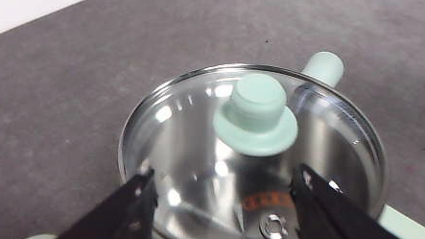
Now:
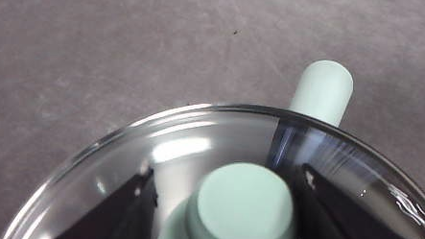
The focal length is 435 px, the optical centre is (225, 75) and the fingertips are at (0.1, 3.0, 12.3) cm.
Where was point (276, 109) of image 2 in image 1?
[287, 70]
